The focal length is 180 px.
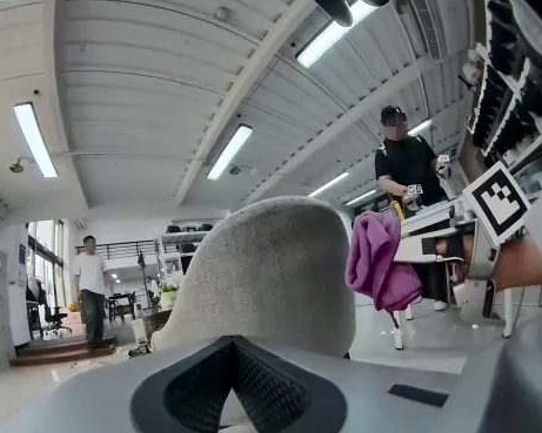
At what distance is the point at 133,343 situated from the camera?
188.9cm

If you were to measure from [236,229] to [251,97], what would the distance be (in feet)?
8.777

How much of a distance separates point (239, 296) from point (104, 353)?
3150 mm

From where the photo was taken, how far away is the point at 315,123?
3.205 meters

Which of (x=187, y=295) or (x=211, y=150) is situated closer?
(x=187, y=295)

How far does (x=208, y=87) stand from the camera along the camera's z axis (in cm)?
191.7

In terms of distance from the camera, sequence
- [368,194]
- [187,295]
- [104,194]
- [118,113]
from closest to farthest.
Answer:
[187,295]
[118,113]
[104,194]
[368,194]

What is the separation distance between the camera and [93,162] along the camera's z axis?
1934mm

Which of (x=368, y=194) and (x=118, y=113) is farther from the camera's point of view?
(x=368, y=194)

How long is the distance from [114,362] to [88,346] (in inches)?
33.18

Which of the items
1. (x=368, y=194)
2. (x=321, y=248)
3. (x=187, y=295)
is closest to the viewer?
(x=187, y=295)

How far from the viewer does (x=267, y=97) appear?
2395 mm

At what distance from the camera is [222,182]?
4039mm

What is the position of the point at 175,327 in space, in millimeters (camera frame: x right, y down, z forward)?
(-134, 162, 201)

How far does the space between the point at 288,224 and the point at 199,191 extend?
4214mm

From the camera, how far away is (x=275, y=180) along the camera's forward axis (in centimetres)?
438.8

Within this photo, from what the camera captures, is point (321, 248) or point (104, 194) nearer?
point (321, 248)

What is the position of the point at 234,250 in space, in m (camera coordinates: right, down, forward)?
(-0.044, 0.041, 0.211)

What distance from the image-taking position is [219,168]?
9.477 ft

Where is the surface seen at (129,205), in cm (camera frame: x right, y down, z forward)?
(-304.7, -34.6, 316.3)

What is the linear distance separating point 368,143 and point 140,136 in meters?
4.771

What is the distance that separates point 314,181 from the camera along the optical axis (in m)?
5.433

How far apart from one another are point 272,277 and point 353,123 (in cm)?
380.2
